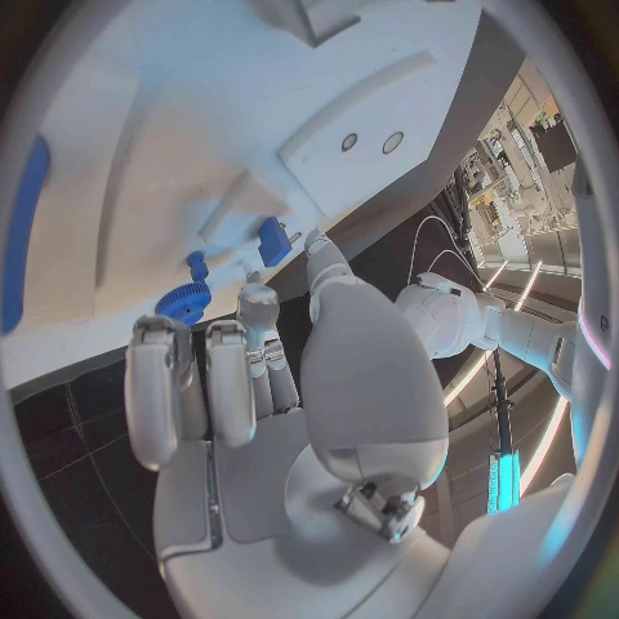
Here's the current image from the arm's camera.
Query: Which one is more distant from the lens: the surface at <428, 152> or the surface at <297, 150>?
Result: The surface at <428, 152>
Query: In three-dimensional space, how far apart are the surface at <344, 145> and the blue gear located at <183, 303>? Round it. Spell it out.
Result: Seven inches
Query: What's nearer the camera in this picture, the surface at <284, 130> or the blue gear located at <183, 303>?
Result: The surface at <284, 130>
